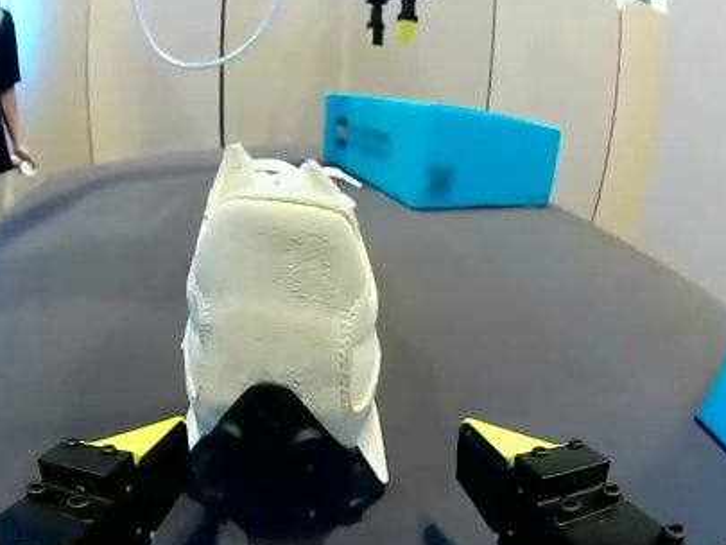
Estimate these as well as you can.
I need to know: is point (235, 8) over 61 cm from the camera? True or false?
true
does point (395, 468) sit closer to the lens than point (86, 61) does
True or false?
true
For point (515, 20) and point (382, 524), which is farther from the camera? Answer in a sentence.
Out of point (515, 20) and point (382, 524), the one further from the camera is point (515, 20).
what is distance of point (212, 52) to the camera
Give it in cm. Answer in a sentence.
The range from the camera to point (212, 52) is 138 cm.
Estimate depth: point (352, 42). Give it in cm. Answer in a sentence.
Point (352, 42) lies at roughly 166 cm from the camera.
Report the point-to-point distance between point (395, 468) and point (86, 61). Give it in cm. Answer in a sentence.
Point (395, 468) and point (86, 61) sit about 212 cm from each other.
